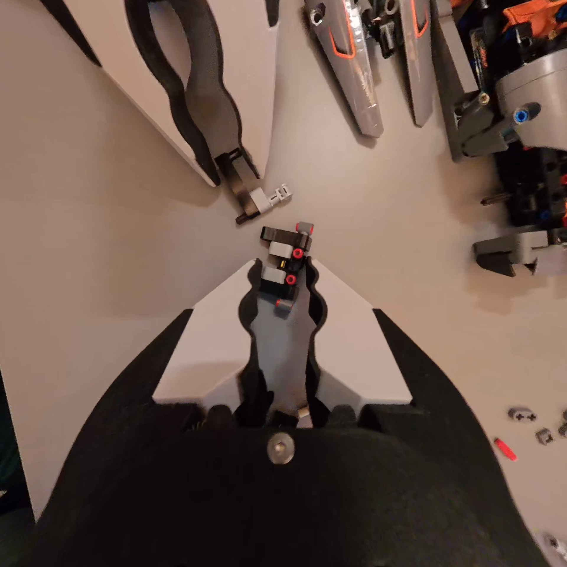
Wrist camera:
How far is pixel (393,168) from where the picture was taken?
0.15m
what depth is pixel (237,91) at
0.10m
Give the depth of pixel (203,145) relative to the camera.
0.13m
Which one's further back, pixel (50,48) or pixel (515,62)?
Pixel (50,48)
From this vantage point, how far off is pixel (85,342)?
0.16m
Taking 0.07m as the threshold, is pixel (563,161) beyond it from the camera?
Yep
